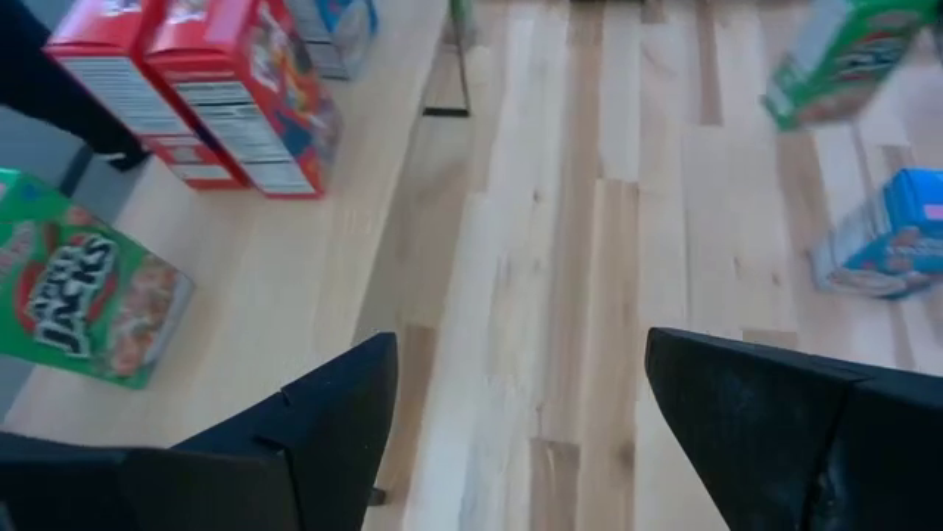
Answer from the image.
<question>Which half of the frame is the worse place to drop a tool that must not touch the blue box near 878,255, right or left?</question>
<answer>right</answer>
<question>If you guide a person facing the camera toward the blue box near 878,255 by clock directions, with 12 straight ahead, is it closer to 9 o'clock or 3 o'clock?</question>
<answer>9 o'clock</answer>
